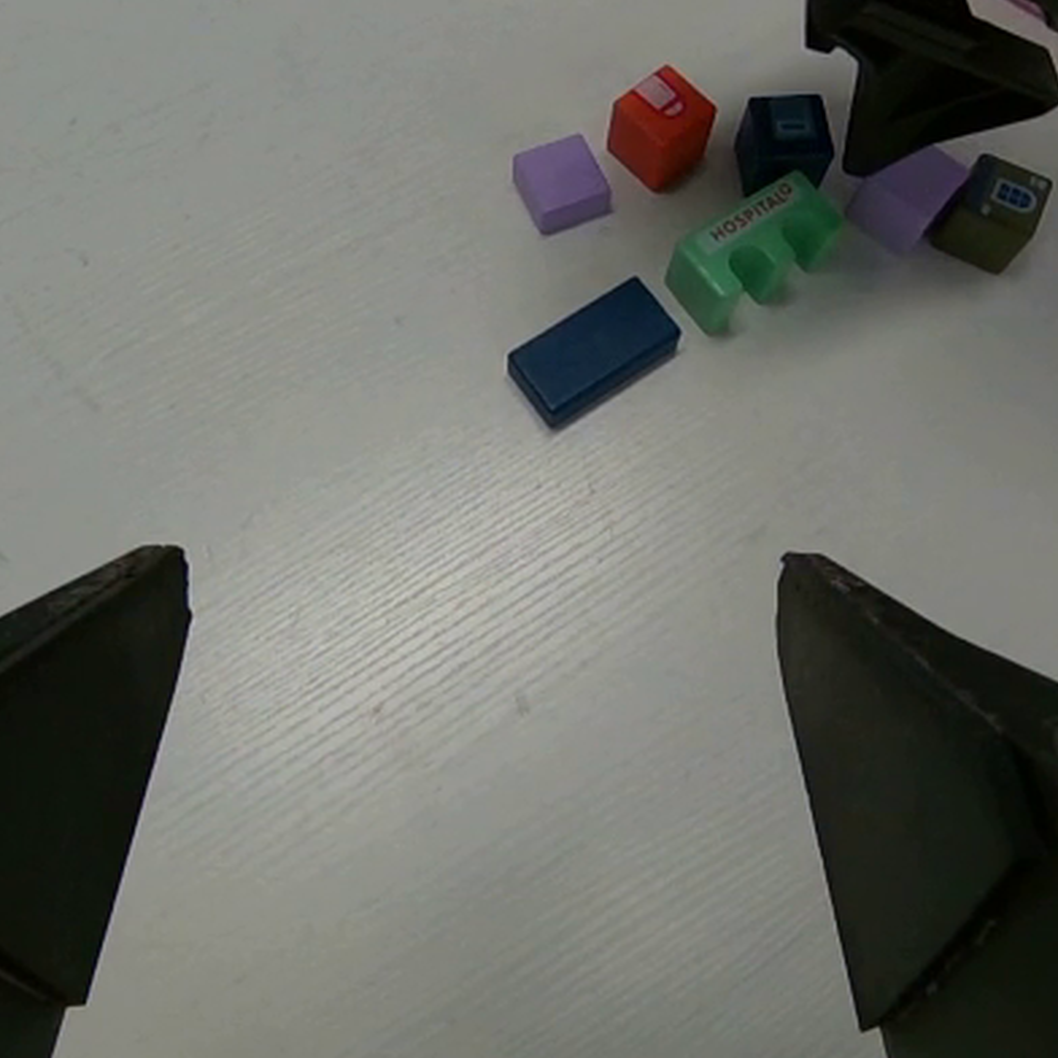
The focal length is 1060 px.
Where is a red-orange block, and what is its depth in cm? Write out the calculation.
Position in the image: (662, 122)
Endpoints: (624, 165), (698, 90)
Size in the image = √((698 − 624)² + (165 − 90)²) = 105 px
True size ≈ 4.0 cm
Distance from the camera = focal length × true size ÷ size in the image = 1060 × 4.0 ÷ 105 = 40.4 cm
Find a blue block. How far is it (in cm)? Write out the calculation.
Position in the image: (622, 336)
Endpoints: (527, 395), (663, 308)
Size in the image = √((663 − 527)² + (395 − 308)²) = 161 px
True size ≈ 6.2 cm
Distance from the camera = focal length × true size ÷ size in the image = 1060 × 6.2 ÷ 161 = 40.8 cm
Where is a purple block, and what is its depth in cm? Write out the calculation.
Position in the image: (562, 182)
Endpoints: (545, 143), (577, 223)
Size in the image = √((577 − 545)² + (223 − 143)²) = 86 px
True size ≈ 3.5 cm
Distance from the camera = focal length × true size ÷ size in the image = 1060 × 3.5 ÷ 86 = 43.1 cm
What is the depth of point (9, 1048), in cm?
10.0
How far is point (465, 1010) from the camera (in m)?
0.33
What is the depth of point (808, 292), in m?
0.42
